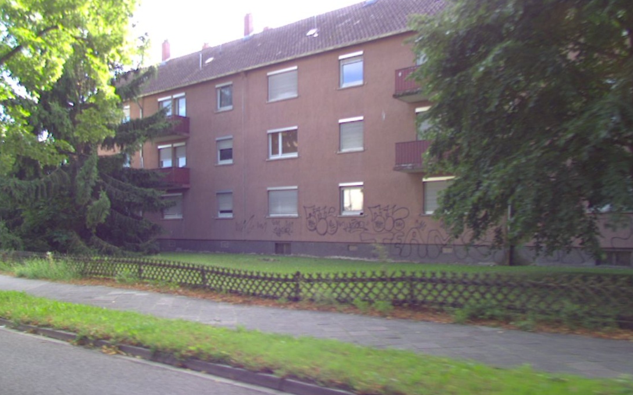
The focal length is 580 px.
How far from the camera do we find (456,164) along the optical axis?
14426 millimetres

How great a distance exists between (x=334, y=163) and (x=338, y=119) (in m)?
1.92

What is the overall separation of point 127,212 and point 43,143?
45.1 ft

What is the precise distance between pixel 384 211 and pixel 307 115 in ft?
19.3

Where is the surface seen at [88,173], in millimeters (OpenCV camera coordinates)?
(-9382, -989, 23088)

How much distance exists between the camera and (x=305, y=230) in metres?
26.9

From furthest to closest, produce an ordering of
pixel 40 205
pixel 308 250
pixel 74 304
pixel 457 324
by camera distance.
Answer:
pixel 308 250, pixel 40 205, pixel 74 304, pixel 457 324

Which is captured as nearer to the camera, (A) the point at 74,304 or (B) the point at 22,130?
(A) the point at 74,304

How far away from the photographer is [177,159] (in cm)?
3255

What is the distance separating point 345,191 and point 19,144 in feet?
49.9

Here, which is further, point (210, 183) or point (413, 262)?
point (210, 183)

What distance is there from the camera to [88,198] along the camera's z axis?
76.7 ft

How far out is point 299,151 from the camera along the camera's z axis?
3284cm

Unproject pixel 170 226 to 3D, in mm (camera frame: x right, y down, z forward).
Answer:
(-8317, 1593, 32402)

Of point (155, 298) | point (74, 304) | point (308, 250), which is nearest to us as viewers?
point (74, 304)

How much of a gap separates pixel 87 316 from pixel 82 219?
1671cm

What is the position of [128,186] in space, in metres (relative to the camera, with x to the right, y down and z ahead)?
(-9.00, -0.53, 27.00)

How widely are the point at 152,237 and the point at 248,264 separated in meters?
5.82

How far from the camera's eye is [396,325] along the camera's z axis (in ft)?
29.6

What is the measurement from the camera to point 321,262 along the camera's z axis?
26338 mm

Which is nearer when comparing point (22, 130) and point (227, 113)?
point (22, 130)

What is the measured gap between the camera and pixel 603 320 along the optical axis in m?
8.05

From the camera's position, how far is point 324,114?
87.0 feet
